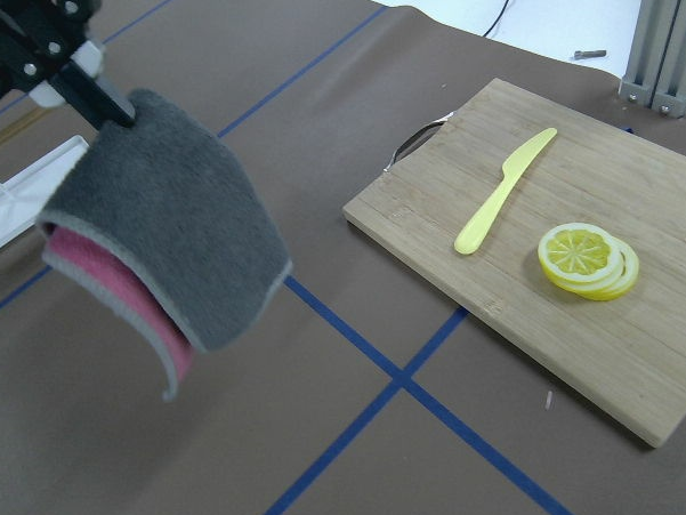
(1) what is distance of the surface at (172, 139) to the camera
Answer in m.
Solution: 0.301 metres
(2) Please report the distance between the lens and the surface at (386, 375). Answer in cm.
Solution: 43.7 centimetres
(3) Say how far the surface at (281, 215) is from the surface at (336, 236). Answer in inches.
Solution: 2.9 inches
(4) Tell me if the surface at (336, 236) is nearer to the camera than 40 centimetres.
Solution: no
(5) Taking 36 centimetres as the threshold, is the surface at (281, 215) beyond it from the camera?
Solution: yes
